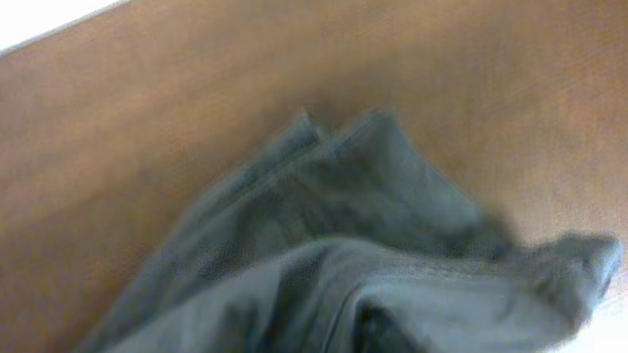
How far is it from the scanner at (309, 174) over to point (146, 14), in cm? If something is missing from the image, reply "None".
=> None
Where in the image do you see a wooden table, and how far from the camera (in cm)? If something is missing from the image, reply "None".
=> (106, 149), 29.3 cm
